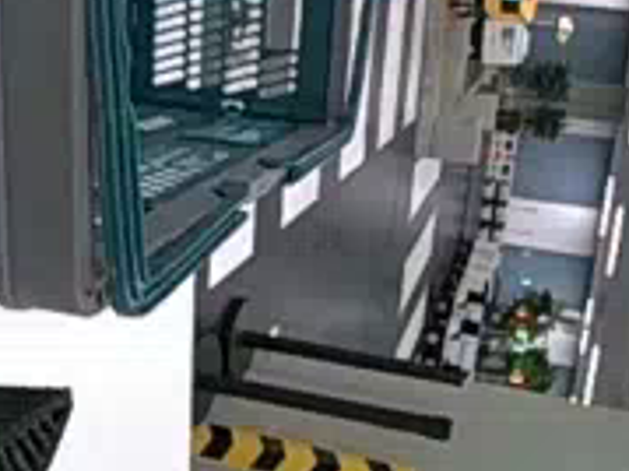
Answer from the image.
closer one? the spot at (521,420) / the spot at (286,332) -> The spot at (521,420)
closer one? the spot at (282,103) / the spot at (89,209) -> The spot at (89,209)
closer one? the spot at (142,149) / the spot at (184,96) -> The spot at (142,149)
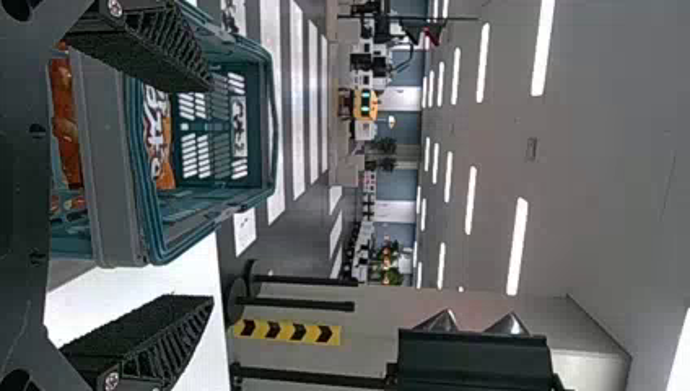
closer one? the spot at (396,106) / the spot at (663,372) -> The spot at (663,372)
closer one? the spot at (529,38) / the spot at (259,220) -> The spot at (259,220)
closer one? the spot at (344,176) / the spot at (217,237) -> The spot at (217,237)
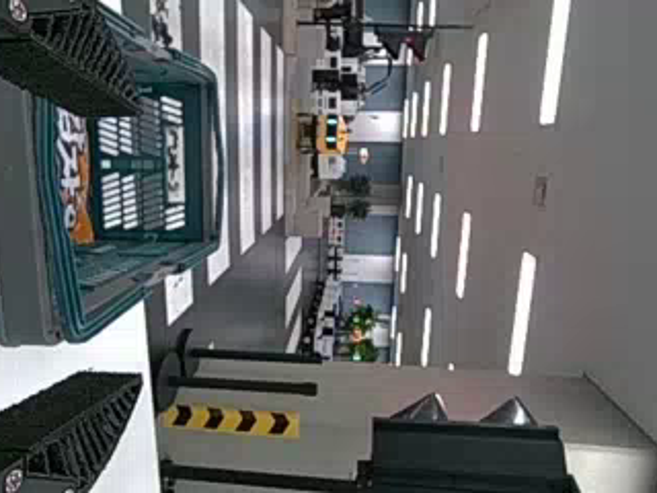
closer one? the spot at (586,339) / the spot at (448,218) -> The spot at (586,339)
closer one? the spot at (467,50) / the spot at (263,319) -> The spot at (263,319)
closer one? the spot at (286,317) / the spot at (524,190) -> The spot at (524,190)
